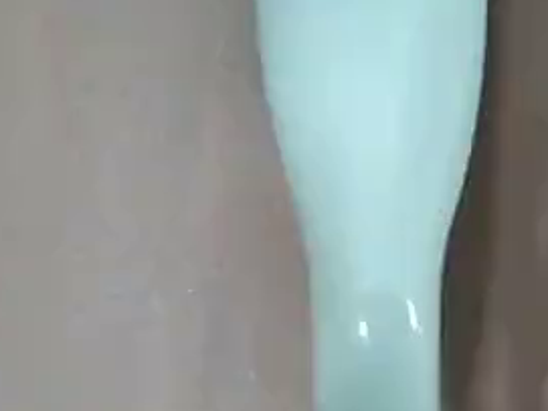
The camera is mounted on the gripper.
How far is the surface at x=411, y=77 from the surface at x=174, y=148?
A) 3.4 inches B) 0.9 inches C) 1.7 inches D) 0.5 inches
A
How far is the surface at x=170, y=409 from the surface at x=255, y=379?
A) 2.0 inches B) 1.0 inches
B
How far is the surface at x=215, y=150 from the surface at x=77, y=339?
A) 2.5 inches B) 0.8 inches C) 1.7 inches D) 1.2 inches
A
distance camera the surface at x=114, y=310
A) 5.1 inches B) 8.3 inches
B
